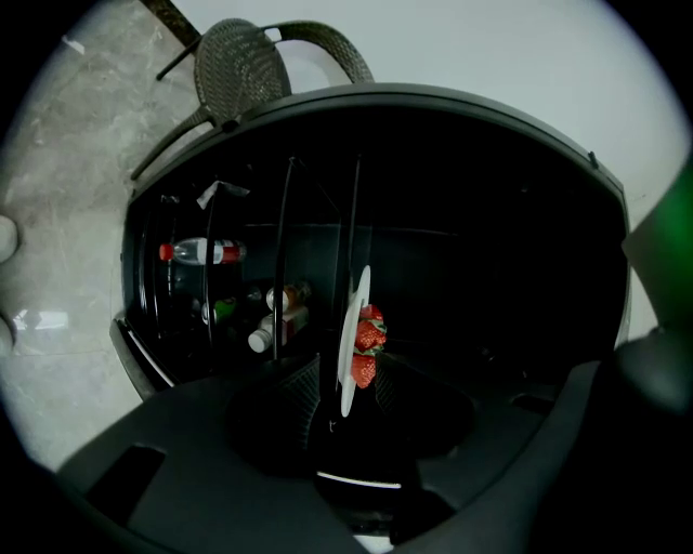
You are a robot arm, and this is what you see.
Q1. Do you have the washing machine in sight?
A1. no

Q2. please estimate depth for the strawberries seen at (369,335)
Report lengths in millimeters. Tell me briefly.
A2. About 156 mm from the camera.

